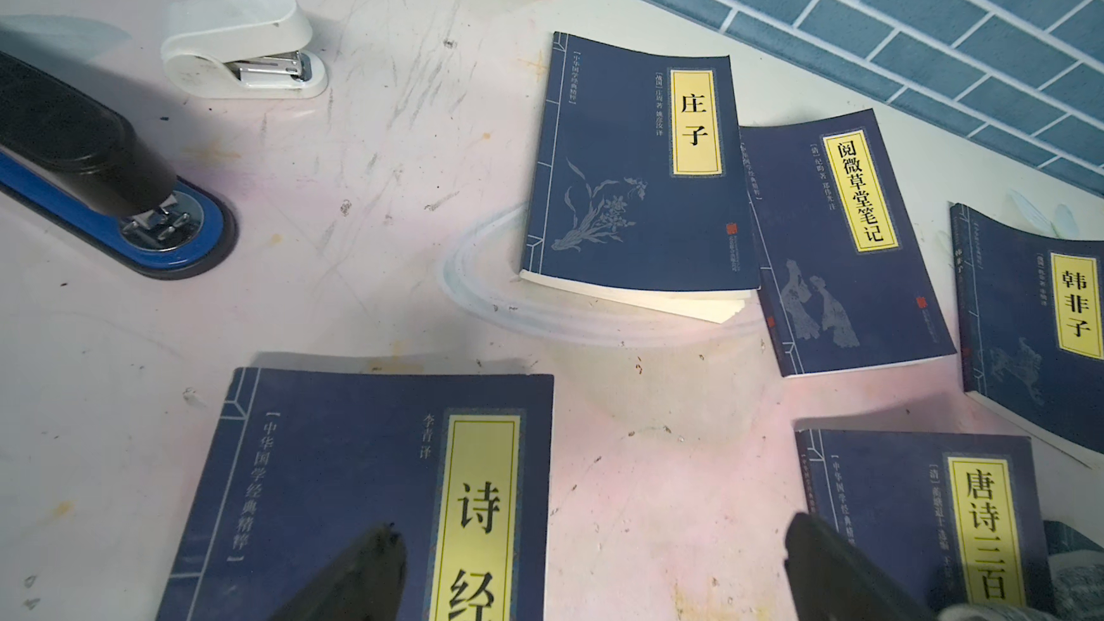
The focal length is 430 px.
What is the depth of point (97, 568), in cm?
14.7
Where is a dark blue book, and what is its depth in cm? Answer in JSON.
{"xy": [339, 454], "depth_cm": 16.7}
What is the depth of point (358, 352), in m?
0.197
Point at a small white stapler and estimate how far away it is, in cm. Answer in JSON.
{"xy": [234, 53], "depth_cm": 20.2}
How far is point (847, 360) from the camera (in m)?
0.273
